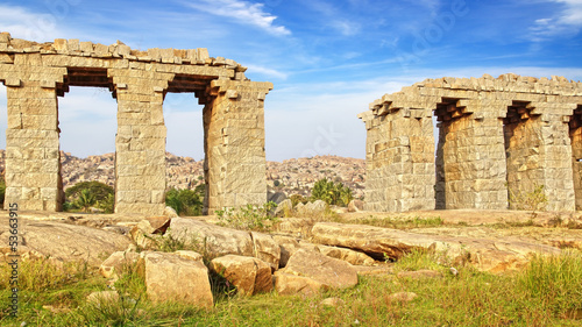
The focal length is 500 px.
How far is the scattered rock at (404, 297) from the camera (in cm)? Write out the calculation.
Endpoints: (387, 297), (417, 296)
Real span ≈ 32.8 cm
Apparent span = √((417 − 387)² + (297 − 296)²) = 30 px
Depth = focal length × real span / apparent span = 500 × 32.8 / 30 = 546.7 cm
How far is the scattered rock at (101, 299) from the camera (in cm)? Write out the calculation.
Endpoints: (86, 300), (119, 296)
Real span ≈ 30.5 cm
Apparent span = √((119 − 86)² + (300 − 296)²) = 33 px
Depth = focal length × real span / apparent span = 500 × 30.5 / 33 = 462.1 cm
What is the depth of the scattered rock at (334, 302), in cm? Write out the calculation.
Endpoints: (321, 301), (344, 301)
Real span ≈ 24.1 cm
Apparent span = 344 − 321 = 23 px
Depth = focal length × real span / apparent span = 500 × 24.1 / 23 = 523.9 cm
